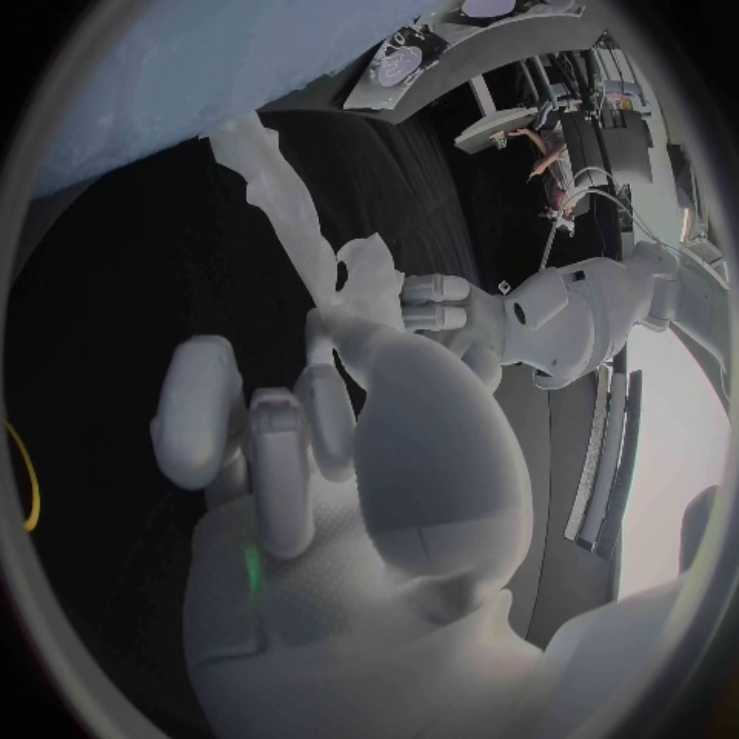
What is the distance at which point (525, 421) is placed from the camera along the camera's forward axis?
136.8 cm

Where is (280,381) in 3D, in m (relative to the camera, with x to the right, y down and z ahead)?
(-0.219, 0.027, 0.524)

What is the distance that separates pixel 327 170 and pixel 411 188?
2.238 ft

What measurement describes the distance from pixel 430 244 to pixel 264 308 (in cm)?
114.6

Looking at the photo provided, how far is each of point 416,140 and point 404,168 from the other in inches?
17.25

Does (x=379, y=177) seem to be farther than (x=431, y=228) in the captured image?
No

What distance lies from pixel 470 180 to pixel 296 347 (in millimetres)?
2376

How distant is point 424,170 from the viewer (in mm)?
1220

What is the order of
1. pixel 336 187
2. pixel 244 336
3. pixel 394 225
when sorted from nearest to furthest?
pixel 244 336, pixel 336 187, pixel 394 225

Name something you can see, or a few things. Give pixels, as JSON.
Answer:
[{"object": "mask", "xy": [284, 202]}]

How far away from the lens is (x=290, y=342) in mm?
548

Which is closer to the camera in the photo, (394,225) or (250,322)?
(250,322)

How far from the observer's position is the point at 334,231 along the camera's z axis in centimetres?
66.5

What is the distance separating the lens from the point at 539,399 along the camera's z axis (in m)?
1.385

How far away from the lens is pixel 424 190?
1.202 m

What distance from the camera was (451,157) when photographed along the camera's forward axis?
1.680 m

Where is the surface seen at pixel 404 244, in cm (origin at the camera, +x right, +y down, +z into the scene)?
(20.5, -51.2, 98.9)

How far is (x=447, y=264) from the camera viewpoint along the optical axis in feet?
4.784
